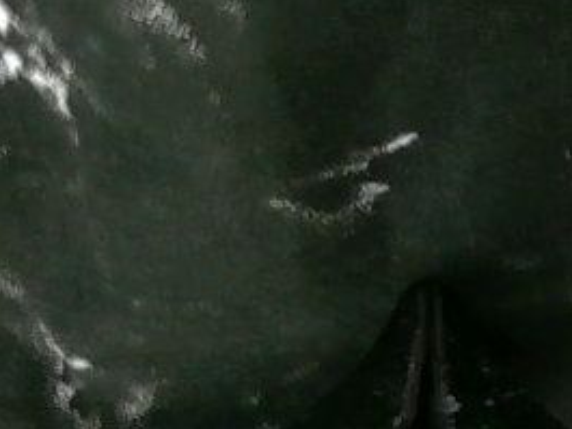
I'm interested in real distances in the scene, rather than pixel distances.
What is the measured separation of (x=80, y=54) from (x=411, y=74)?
5.4 cm

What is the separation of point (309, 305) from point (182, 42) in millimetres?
50

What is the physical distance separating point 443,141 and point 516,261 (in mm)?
24

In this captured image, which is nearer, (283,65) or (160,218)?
(283,65)

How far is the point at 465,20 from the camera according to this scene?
0.384 feet

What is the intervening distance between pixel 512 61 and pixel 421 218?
30 millimetres

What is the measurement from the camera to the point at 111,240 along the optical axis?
159 mm

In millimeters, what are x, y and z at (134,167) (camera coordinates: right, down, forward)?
(-25, -8, 148)

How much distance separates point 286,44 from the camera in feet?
0.412

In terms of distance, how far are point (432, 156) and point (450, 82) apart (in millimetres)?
12

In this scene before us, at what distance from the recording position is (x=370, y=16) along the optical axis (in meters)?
0.120

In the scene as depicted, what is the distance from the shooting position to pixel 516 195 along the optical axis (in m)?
0.127

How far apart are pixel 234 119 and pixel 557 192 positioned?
0.169ft

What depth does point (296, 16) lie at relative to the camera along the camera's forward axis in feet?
0.403

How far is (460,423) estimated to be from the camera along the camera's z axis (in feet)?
0.289

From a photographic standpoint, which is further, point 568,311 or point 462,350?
point 568,311

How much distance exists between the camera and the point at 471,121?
124 millimetres

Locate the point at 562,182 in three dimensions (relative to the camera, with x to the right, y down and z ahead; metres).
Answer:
(0.042, -0.005, 0.125)

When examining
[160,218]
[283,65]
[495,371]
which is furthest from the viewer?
[160,218]

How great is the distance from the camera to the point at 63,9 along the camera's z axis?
0.453 ft

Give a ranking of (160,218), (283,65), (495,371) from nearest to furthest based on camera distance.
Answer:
(495,371) → (283,65) → (160,218)

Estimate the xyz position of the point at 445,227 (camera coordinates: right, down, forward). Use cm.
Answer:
(2.6, 0.2, 13.3)
